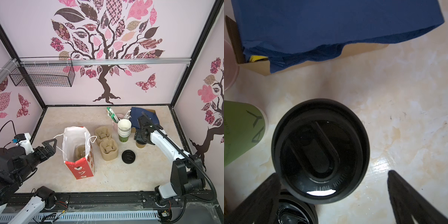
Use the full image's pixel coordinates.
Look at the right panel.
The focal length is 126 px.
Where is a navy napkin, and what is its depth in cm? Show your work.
Position in the image: (333, 25)
Edges: (240, 36), (419, 36)
Span in pixels = 419 - 240 = 179 px
True span: about 18.7 cm
Distance from the camera = focal length * true span / span in pixels = 126 * 18.7 / 179 = 13.2 cm
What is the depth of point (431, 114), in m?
0.202
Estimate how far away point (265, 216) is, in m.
0.080
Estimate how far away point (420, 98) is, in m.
0.202
